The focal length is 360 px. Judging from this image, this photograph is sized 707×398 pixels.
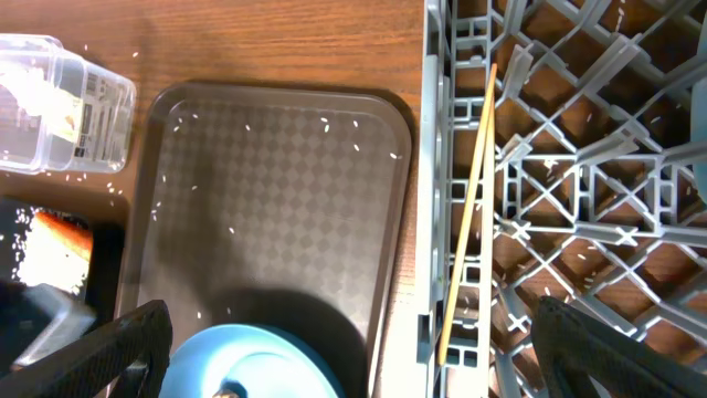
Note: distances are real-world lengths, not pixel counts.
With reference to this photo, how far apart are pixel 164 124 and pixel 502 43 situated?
1.178 ft

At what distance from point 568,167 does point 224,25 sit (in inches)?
14.40

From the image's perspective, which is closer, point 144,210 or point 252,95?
point 252,95

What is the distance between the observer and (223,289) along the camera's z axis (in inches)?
14.70

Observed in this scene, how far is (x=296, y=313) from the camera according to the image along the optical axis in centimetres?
34.7

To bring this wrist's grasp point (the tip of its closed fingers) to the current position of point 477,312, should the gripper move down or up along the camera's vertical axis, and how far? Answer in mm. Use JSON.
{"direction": "down", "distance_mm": 57}

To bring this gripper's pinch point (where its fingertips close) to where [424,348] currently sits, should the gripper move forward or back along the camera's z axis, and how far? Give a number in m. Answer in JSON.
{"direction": "forward", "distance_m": 0.131}

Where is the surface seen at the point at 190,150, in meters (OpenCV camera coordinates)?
(-0.176, -0.051, 0.394)

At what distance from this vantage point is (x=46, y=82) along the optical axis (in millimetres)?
329

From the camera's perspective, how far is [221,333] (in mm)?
327

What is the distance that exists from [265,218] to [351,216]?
9.1cm

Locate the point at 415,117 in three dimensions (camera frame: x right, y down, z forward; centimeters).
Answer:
(5.9, -7.1, 32.1)

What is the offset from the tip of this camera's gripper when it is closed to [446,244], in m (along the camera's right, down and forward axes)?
(0.076, 0.003, 0.186)

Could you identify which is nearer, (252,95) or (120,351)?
(120,351)

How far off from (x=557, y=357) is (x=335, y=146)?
0.28 meters

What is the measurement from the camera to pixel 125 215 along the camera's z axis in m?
0.42

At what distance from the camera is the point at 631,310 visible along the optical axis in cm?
26.0

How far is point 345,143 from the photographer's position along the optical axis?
33.8 cm

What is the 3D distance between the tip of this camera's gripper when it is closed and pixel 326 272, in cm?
24.8

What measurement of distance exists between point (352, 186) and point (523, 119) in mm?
154

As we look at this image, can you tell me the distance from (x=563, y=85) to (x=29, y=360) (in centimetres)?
42.4

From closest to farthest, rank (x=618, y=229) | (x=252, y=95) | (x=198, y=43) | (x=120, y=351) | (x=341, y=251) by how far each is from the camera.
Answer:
1. (x=120, y=351)
2. (x=618, y=229)
3. (x=341, y=251)
4. (x=252, y=95)
5. (x=198, y=43)

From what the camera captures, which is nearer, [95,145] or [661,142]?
[661,142]

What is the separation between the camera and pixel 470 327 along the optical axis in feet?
0.93

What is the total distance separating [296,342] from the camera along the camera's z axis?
30.6cm

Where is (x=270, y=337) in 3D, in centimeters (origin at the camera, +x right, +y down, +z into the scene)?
(-6.9, 12.2, 31.0)

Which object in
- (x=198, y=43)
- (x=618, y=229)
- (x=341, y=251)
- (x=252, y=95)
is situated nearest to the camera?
(x=618, y=229)
